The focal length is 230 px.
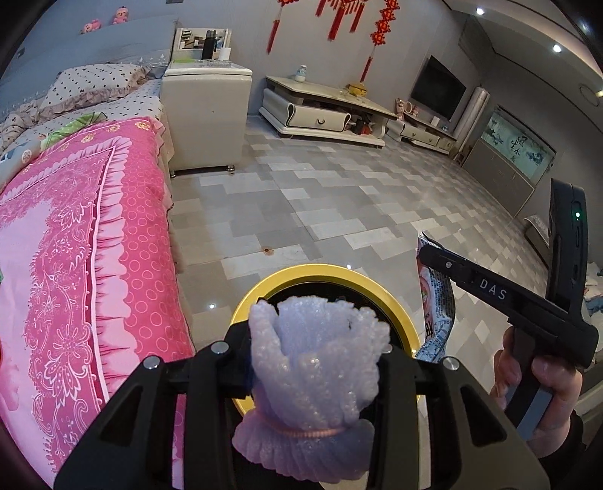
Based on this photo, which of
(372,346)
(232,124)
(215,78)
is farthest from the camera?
(232,124)

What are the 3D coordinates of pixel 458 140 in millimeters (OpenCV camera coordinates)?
(3232, -2171, 3660)

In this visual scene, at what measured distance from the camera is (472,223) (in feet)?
6.204

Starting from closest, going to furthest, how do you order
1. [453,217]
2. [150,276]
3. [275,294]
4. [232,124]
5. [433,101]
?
[150,276] → [275,294] → [232,124] → [453,217] → [433,101]

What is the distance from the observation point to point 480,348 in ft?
2.869

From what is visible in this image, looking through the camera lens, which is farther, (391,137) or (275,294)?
(391,137)

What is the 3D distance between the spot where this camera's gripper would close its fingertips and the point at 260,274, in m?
0.754

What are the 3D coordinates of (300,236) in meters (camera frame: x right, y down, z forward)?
(-0.008, -0.038, 1.068)

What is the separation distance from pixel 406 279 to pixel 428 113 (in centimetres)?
364.8

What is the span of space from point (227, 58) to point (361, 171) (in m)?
1.346

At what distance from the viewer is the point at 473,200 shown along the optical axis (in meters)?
2.474

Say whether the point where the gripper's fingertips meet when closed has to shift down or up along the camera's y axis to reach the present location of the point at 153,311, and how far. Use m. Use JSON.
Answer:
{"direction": "down", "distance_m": 0.035}

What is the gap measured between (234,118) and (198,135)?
0.208 meters

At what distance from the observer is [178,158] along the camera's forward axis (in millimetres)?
1051

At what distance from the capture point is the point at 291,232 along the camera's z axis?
1068 millimetres

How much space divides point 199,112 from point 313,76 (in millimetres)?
1762

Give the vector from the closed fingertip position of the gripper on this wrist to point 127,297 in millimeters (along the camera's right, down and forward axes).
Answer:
(-187, 22, 61)

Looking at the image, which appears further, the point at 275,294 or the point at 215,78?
the point at 215,78

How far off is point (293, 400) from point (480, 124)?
5.491 meters

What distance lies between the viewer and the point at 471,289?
118mm

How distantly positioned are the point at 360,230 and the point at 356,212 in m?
0.158

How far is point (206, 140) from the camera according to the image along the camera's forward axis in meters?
1.057

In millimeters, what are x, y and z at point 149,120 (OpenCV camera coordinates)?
(-461, -375, 508)

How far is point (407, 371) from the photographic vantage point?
0.067 metres

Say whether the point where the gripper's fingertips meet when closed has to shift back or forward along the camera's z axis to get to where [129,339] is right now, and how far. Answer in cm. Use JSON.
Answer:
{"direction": "forward", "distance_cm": 3.0}

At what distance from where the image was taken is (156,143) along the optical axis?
507 mm
